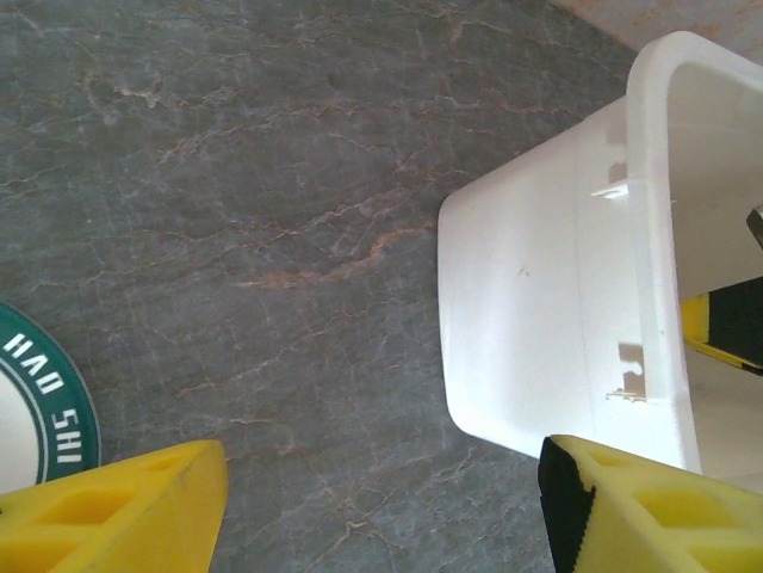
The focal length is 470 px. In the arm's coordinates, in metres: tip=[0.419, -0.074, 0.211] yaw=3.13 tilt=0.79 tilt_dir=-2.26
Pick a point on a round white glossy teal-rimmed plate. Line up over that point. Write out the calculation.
Round white glossy teal-rimmed plate: pixel (49, 423)
Where the gripper would land: (198, 393)
Gap right in the image ≈ -0.068 m
Gap up in the image ≈ -0.010 m
Image right, in the arm's axes = (cos(yaw), sin(yaw)) = (cos(3.13), sin(3.13)) = (-1.000, 0.012)
Image up, in the arm's axes = (-sin(yaw), cos(yaw)) = (-0.012, -1.000)
Move = gap right × image right + gap up × image up = -0.068 × (-1.000, 0.012) + (-0.010) × (-0.012, -1.000) = (0.068, 0.009) m
Goal = tip + move = (0.419, -0.074) + (0.068, 0.009) = (0.487, -0.065) m
Distance to move = √(0.068² + 0.009²) = 0.069 m
Already lined up (within 0.02 m)? 0.069 ≥ 0.02, so no
